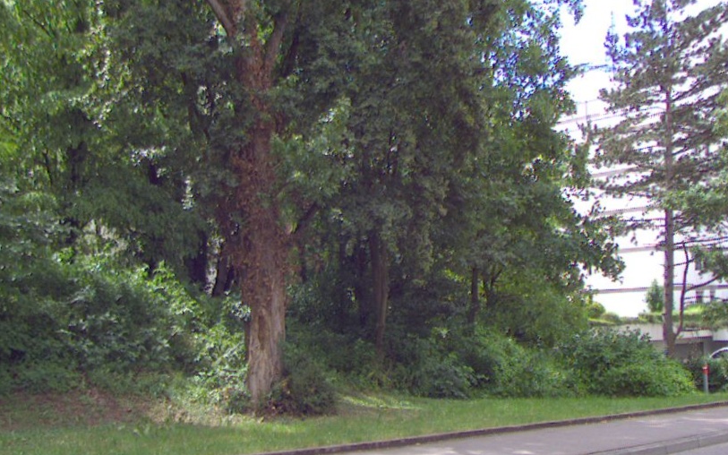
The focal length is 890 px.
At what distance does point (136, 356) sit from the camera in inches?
547

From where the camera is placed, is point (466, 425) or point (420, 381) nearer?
point (466, 425)

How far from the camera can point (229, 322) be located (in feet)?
57.5

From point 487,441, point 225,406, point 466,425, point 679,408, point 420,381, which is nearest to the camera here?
point 487,441

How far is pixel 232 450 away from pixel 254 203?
494 cm

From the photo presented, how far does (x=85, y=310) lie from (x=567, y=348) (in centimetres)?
1323

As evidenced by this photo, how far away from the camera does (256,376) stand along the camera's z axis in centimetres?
1360

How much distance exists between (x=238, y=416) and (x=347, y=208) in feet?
11.9

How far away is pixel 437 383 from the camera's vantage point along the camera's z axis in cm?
1931

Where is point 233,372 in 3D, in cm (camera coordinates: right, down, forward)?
(-210, 222, 1403)

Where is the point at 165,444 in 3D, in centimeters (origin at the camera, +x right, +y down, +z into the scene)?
(-217, 228, 940)

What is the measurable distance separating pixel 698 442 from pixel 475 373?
821 cm

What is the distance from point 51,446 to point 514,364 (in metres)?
15.0

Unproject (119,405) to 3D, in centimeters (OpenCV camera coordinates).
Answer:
(-358, 249, 1254)

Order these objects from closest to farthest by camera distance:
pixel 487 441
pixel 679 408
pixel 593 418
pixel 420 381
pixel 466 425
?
pixel 487 441, pixel 466 425, pixel 593 418, pixel 679 408, pixel 420 381

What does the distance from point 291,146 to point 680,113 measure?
70.9 feet

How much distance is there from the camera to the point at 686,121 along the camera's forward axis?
31795mm

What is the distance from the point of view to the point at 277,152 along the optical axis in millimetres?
13332

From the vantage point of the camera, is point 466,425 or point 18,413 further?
point 466,425

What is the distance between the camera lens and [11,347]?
13.0m

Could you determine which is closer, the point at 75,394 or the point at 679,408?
the point at 75,394

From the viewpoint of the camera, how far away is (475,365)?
811 inches

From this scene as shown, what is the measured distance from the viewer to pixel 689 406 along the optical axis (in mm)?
17106
